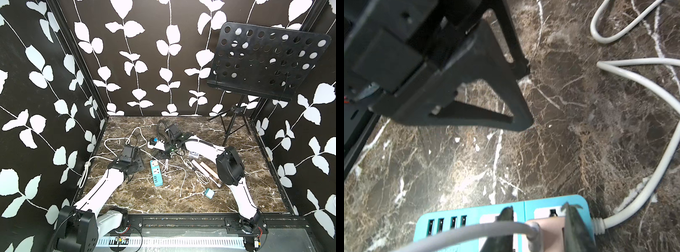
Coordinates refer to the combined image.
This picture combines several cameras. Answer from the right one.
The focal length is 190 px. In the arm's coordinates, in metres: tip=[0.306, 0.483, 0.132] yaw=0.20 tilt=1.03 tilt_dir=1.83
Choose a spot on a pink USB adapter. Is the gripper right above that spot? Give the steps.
Pink USB adapter: at (549, 251)
Going straight down, the gripper lands at: (540, 220)
Offset right in the picture ≈ 0.005 m
Offset up in the picture ≈ -0.015 m
Picture right, in the arm's axes = (cos(yaw), sin(yaw)) = (cos(0.20), sin(0.20)) = (0.980, 0.199)
Picture up, in the arm's axes = (-sin(yaw), cos(yaw)) = (-0.199, 0.980)
Move = offset right × picture right + offset up × picture up = 0.005 × (0.980, 0.199) + (-0.015) × (-0.199, 0.980) = (0.008, -0.014) m
Target = tip + move = (0.306, 0.483) + (0.008, -0.014) = (0.314, 0.469) m
Distance to move = √(0.008² + (-0.014)²) = 0.016 m
Lined up (within 0.02 m)? 0.016 < 0.02, so yes
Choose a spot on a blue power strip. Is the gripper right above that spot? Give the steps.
Blue power strip: at (446, 222)
Going straight down, the gripper lands at: (540, 220)
Offset right in the picture ≈ -0.090 m
Offset up in the picture ≈ 0.001 m
Picture right, in the arm's axes = (cos(yaw), sin(yaw)) = (cos(0.20), sin(0.20)) = (0.980, 0.199)
Picture up, in the arm's axes = (-sin(yaw), cos(yaw)) = (-0.199, 0.980)
Move = offset right × picture right + offset up × picture up = -0.090 × (0.980, 0.199) + 0.001 × (-0.199, 0.980) = (-0.088, -0.017) m
Target = tip + move = (0.306, 0.483) + (-0.088, -0.017) = (0.218, 0.466) m
Distance to move = √((-0.088)² + (-0.017)²) = 0.090 m
Lined up (within 0.02 m)? 0.090 ≥ 0.02, so no
